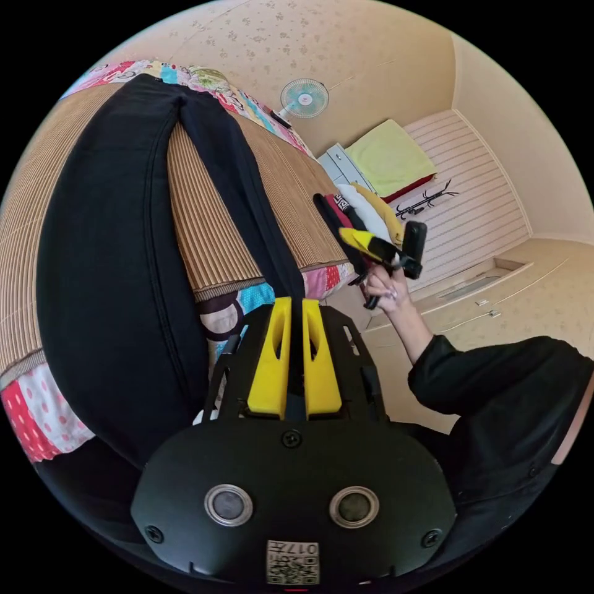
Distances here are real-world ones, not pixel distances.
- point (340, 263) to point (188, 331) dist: 605mm
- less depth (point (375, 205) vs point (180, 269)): point (180, 269)
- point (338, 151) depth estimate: 1791mm
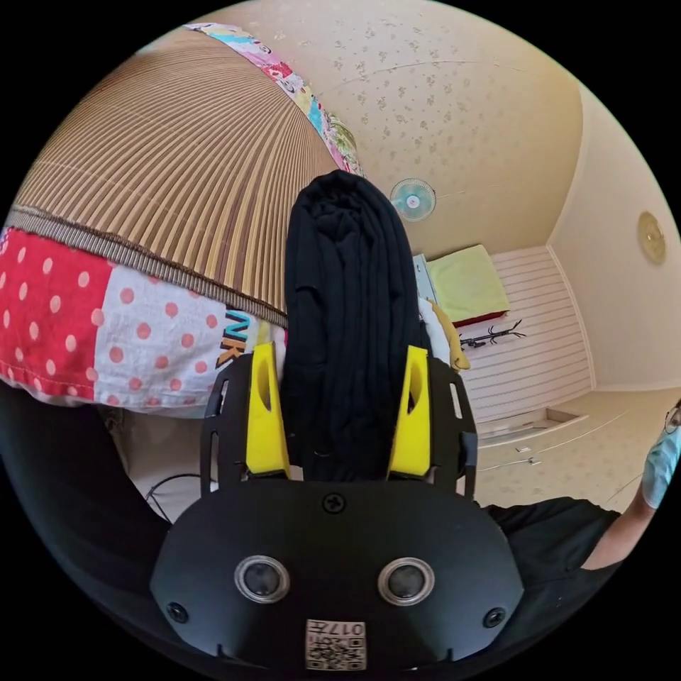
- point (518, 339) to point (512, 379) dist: 548mm
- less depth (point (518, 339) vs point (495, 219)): point (495, 219)
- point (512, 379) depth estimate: 2069mm
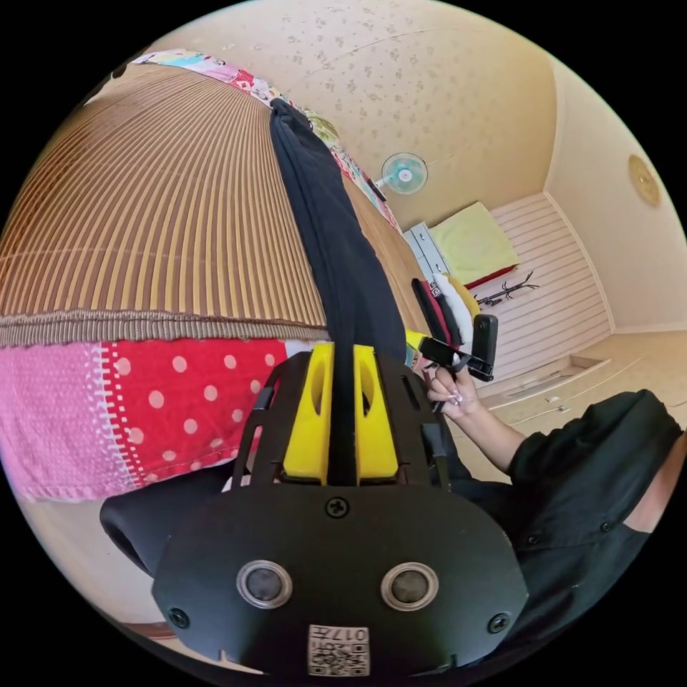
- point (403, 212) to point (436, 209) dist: 491mm
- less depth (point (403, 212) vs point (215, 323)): point (215, 323)
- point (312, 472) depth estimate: 60mm
